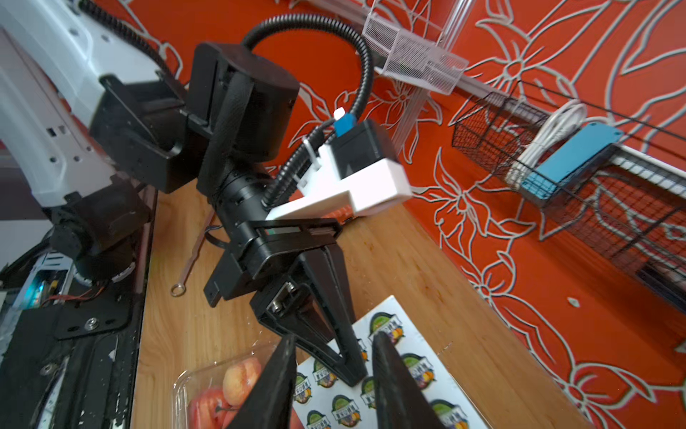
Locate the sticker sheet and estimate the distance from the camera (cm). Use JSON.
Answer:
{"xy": [416, 345], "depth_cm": 13.3}

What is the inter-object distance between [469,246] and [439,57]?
0.468m

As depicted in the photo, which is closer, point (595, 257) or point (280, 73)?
point (280, 73)

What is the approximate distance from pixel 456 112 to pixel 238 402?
796 millimetres

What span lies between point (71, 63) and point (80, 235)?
0.182 meters

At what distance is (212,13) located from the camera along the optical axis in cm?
48.1

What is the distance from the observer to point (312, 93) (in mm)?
675

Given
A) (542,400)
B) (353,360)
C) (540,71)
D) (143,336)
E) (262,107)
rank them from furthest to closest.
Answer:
(540,71)
(542,400)
(143,336)
(262,107)
(353,360)

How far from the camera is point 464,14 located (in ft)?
2.042

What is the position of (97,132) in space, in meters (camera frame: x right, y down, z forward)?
(-0.192, -0.057, 0.193)

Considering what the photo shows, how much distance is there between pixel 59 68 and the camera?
19.5cm

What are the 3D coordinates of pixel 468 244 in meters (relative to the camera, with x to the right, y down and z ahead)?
(0.382, 0.095, 0.687)

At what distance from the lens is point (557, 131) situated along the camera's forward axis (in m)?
0.433

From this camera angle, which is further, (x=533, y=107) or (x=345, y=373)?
(x=533, y=107)

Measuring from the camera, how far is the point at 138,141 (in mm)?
184

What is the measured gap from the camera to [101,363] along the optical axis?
294 millimetres

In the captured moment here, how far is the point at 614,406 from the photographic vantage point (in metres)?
0.457

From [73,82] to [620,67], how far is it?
2.425 feet
